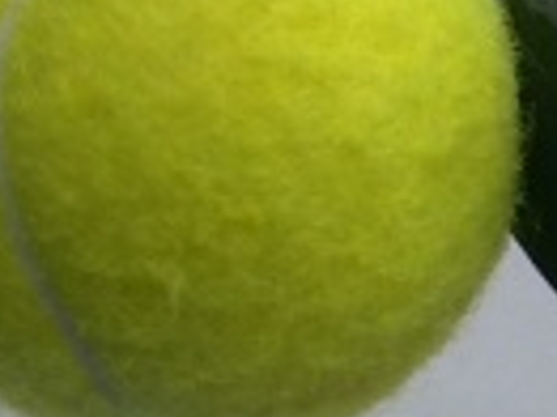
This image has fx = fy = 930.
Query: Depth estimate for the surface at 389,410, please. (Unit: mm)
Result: about 266mm
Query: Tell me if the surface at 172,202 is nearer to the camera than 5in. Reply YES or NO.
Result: YES
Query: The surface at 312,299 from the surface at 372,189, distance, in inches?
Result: about 0.4in
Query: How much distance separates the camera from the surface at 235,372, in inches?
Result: about 3.4in
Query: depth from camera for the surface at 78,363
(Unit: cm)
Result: about 8.8cm
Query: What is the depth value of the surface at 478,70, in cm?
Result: about 9.3cm
